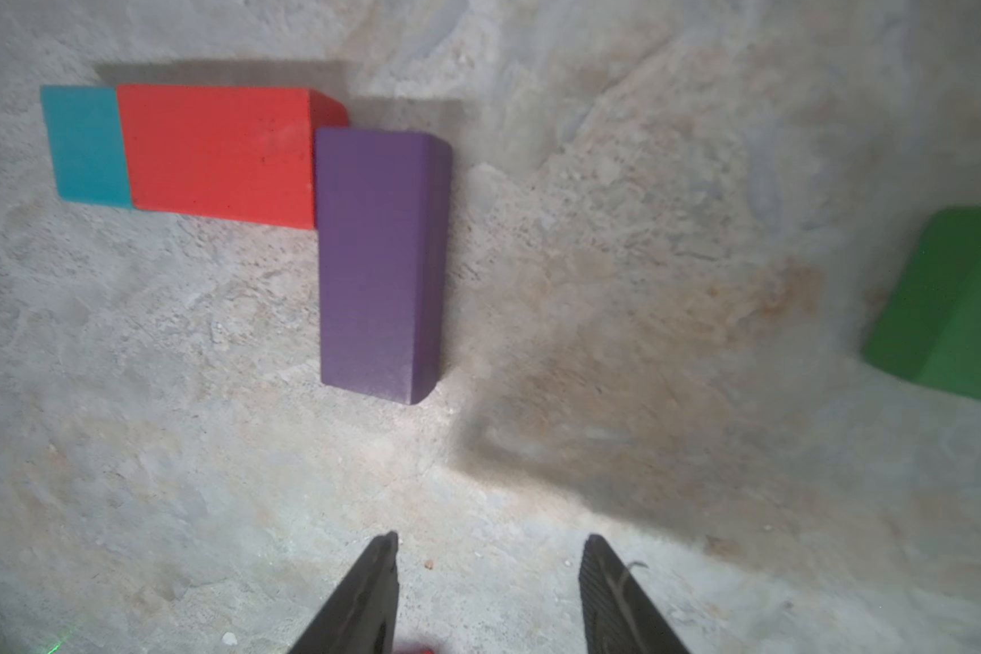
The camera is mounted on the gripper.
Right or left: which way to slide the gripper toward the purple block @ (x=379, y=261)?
left
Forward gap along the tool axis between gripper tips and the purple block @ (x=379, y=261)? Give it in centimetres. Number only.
2.7
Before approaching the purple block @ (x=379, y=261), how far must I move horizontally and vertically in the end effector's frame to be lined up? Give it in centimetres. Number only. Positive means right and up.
-2.7, 6.0
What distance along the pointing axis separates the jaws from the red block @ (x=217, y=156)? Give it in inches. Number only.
1.7
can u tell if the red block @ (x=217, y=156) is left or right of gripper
left
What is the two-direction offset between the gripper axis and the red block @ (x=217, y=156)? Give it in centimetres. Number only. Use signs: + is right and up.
-7.1, 8.1
